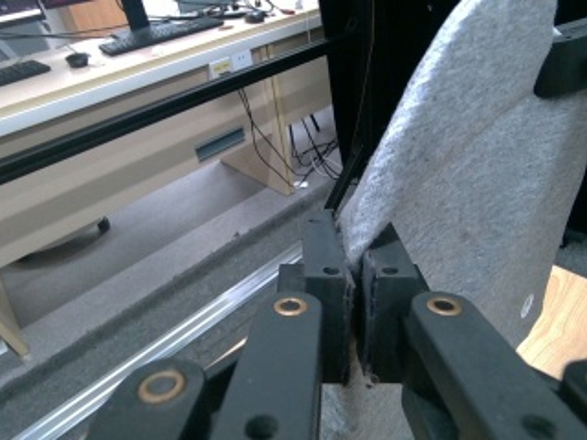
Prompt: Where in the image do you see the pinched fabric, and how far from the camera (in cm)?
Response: (466,165), 15.8 cm

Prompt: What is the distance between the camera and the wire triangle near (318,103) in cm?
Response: not in this picture

